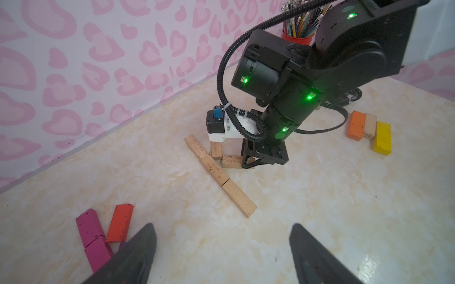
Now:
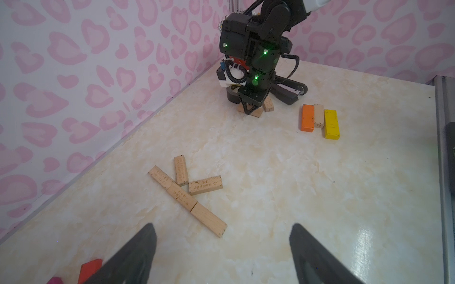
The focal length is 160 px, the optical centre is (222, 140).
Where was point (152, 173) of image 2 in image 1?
[188, 141]
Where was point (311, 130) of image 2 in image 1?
[358, 139]
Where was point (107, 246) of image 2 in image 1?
[139, 196]
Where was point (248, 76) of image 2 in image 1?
moved
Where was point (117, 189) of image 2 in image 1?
[152, 147]
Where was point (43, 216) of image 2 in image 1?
[84, 154]
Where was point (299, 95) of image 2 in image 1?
[350, 100]
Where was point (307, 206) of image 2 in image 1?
[342, 212]
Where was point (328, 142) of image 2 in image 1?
[375, 155]
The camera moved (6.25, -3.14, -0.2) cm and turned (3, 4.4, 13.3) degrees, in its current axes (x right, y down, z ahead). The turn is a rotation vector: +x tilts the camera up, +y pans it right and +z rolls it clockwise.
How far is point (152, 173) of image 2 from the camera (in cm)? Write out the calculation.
Same point in image 1: (188, 141)
Lens distortion: small
Corrected for the turn = (188, 141) rotated by (-3, -4.4, -13.3) degrees = (177, 159)
Disparity in x = 177 - 152 = 25 px
Pixels from centre = 177 - 222 = -45 px
Depth = (focal length * move right - pixels from centre * move ahead) / disparity = (160 * 6.25 - (-45) * (-0.2)) / 25 = (1000 - 9) / 25 = 991 / 25 = 39.6 cm
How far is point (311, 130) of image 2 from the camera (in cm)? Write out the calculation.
Same point in image 1: (358, 139)
Lens distortion: small
Corrected for the turn = (358, 139) rotated by (-3, -4.4, -13.3) degrees = (335, 119)
Disparity in x = 335 - 311 = 24 px
Pixels from centre = 335 - 222 = 113 px
Depth = (focal length * move right - pixels from centre * move ahead) / disparity = (160 * 6.25 - 113 * (-0.2)) / 24 = (1000 - (-22.6)) / 24 = 1022.6 / 24 = 42.6 cm
